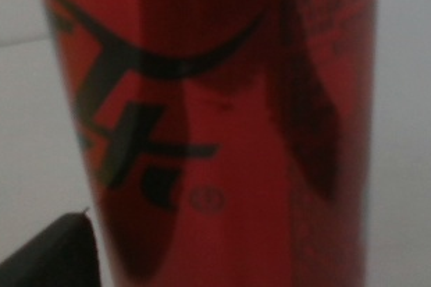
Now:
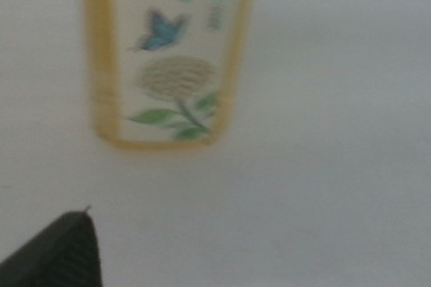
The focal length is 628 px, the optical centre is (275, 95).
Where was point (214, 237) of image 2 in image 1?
out of view
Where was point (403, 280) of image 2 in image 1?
out of view
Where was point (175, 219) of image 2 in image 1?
out of view
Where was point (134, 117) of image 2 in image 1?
out of view
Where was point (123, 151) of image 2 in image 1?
out of view
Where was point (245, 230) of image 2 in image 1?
out of view
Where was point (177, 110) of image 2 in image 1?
out of view
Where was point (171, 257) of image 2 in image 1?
out of view
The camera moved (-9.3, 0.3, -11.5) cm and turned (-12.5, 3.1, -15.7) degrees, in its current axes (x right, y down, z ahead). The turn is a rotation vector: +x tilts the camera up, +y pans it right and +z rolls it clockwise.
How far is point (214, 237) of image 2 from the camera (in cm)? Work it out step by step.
In image 1: out of view, so can't triangulate
Depth ≈ 25.5 cm
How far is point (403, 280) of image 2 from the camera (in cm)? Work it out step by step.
In image 1: out of view, so can't triangulate
Depth ≈ 25.9 cm
